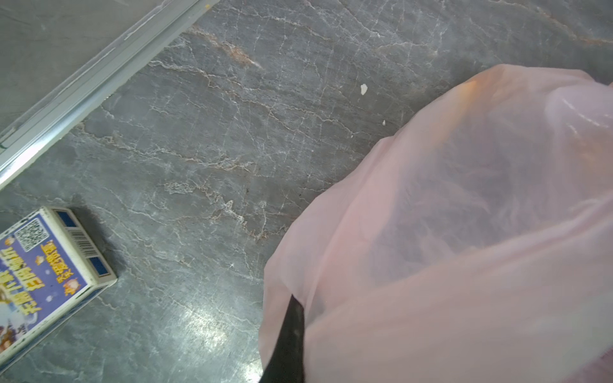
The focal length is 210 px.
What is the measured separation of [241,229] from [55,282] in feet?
0.354

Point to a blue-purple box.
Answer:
[49,265]

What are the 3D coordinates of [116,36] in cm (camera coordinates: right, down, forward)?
(-20.2, -14.3, 22.6)

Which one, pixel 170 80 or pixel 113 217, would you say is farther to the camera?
pixel 170 80

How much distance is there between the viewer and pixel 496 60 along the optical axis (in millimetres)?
216

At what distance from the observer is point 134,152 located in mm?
163

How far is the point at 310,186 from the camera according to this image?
0.569ft

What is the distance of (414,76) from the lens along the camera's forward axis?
0.202 metres

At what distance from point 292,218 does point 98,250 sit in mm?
135

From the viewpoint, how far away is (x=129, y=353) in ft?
0.461

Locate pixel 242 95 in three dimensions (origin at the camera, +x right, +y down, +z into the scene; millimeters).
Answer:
(-54, -68, 181)

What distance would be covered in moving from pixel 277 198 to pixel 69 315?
0.151 metres

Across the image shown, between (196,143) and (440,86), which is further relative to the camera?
(440,86)

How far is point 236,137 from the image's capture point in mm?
174

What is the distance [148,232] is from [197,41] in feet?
0.498

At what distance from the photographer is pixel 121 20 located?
0.221 meters

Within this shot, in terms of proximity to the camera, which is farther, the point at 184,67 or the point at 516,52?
the point at 516,52

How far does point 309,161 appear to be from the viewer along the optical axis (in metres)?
0.177
